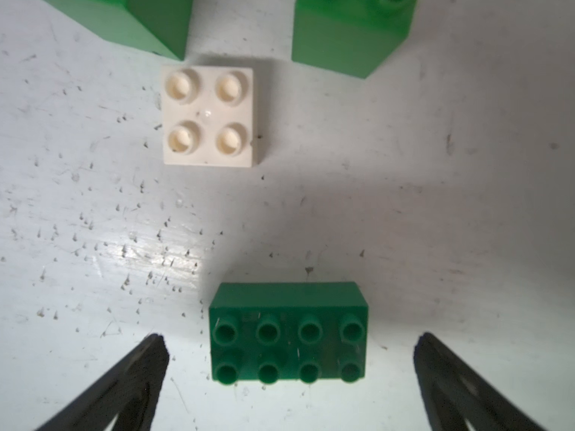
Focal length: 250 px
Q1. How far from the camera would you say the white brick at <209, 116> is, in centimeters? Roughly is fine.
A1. 9 cm

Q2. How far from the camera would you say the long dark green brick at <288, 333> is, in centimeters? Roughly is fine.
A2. 10 cm

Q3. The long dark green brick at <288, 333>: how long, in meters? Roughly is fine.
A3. 0.06 m

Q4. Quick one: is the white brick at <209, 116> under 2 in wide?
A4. yep

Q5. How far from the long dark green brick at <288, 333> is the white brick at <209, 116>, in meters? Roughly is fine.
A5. 0.08 m

